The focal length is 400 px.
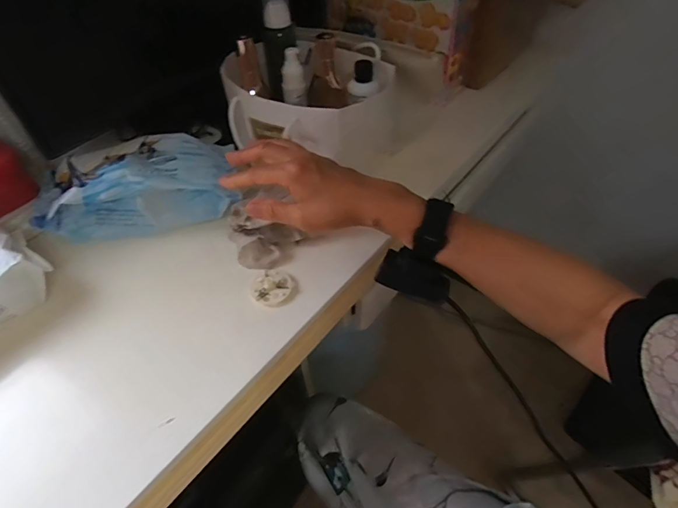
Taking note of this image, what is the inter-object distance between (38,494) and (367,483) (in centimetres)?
37.8

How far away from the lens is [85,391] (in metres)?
0.460

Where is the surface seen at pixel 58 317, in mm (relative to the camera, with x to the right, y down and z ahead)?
(-314, 71, 445)

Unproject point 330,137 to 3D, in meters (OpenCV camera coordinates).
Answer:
(-0.010, -0.134, 0.457)

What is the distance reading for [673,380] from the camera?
0.261 meters

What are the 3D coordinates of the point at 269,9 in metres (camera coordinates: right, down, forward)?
(-0.087, -0.308, 0.500)

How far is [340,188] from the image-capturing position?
0.353 m

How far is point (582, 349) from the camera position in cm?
35.8

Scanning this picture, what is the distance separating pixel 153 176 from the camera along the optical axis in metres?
0.451

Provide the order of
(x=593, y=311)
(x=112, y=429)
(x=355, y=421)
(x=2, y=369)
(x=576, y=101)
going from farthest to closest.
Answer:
(x=576, y=101)
(x=355, y=421)
(x=112, y=429)
(x=2, y=369)
(x=593, y=311)

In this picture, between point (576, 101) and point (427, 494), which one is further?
point (576, 101)

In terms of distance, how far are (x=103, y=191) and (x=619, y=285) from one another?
0.515 m

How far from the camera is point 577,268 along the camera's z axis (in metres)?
0.348

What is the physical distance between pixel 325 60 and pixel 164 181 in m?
0.254

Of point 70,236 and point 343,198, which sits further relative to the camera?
point 70,236

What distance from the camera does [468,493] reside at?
50.4 cm

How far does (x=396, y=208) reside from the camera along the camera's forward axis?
35.6 cm

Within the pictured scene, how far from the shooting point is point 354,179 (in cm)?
36.5

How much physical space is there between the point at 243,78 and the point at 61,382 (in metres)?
0.425

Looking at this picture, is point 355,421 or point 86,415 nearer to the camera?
point 86,415

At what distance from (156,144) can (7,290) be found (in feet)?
0.715

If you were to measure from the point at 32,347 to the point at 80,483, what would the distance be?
0.517 feet

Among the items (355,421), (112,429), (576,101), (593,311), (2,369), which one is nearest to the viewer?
(593,311)
